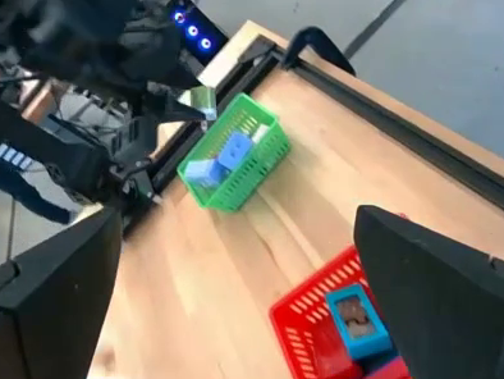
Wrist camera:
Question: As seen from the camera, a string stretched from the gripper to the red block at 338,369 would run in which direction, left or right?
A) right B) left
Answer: A) right

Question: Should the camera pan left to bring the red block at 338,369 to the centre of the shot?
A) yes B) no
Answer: B) no

